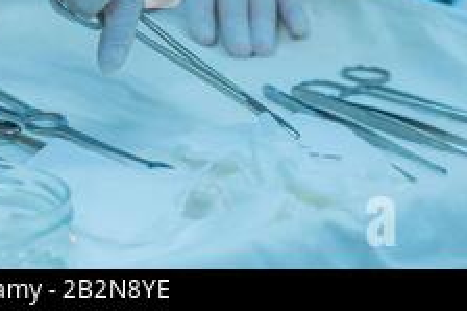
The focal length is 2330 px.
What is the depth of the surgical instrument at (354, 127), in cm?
129.0
